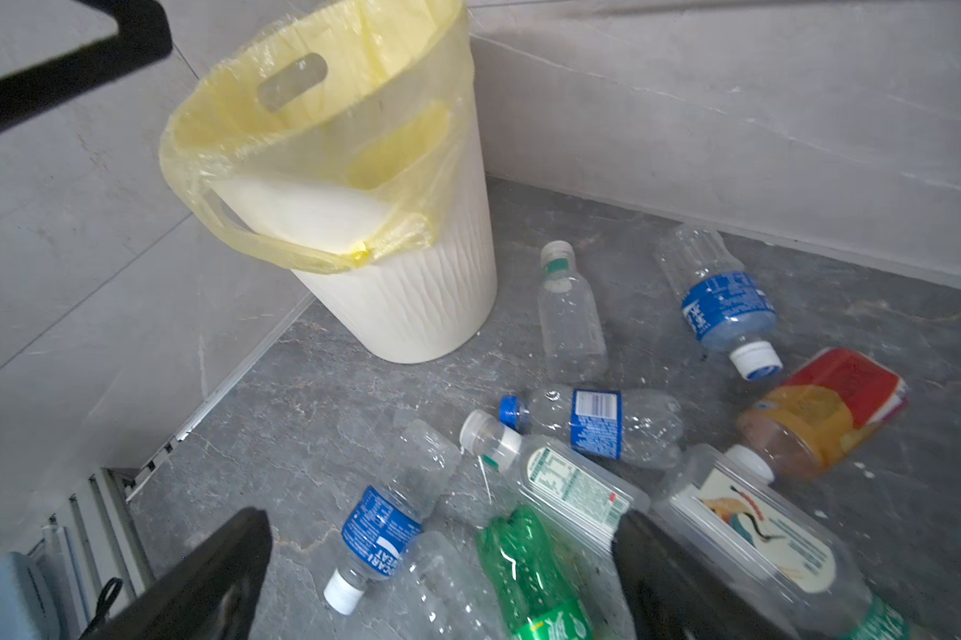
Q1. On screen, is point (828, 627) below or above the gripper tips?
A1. below

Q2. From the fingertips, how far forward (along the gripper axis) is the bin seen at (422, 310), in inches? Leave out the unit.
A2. 11.1

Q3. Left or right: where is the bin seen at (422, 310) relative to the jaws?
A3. left

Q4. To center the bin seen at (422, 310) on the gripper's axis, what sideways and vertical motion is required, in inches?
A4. 0.6 to the left; 2.9 down

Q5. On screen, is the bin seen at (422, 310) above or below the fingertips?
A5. above

